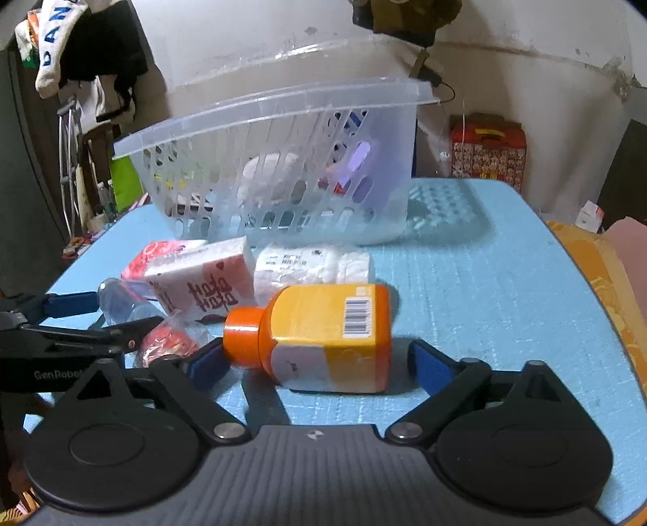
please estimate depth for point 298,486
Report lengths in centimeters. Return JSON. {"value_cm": 4}
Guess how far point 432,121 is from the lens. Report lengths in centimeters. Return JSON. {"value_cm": 82}
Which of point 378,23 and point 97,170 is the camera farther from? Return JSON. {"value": "point 97,170"}
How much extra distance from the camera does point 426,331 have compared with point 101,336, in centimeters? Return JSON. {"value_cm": 4}
